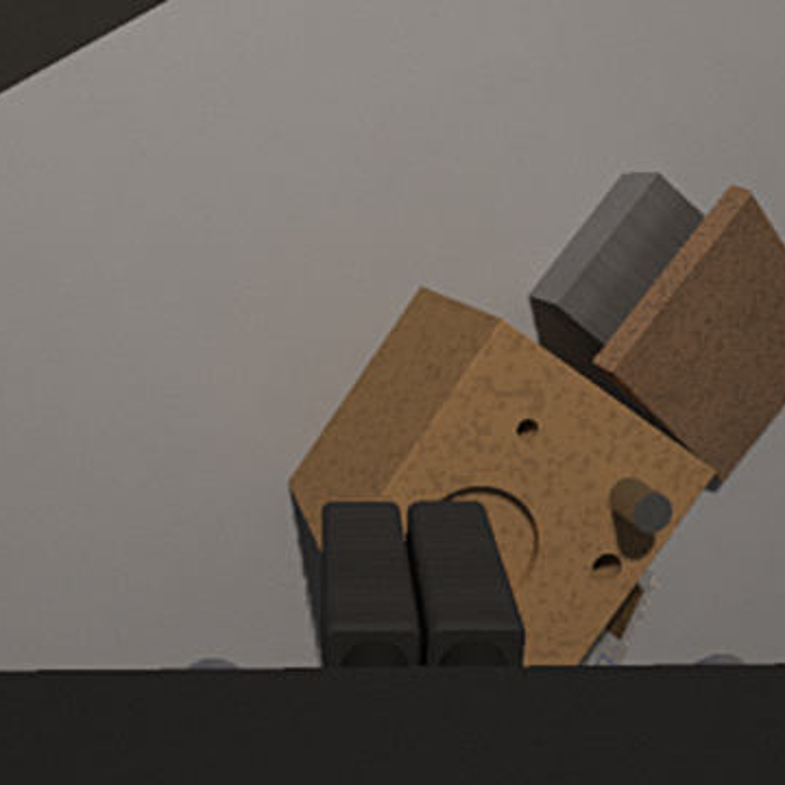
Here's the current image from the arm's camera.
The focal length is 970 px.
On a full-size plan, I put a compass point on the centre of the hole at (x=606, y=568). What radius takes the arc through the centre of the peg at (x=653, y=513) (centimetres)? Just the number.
1.9

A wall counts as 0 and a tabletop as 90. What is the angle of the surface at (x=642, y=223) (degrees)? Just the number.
90

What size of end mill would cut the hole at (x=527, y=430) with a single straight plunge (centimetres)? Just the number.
0.5

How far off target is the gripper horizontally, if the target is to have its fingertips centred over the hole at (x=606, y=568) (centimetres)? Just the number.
9.7

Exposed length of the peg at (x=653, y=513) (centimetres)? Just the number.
1.3

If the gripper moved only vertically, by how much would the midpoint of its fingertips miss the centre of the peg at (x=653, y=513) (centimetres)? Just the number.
9.2

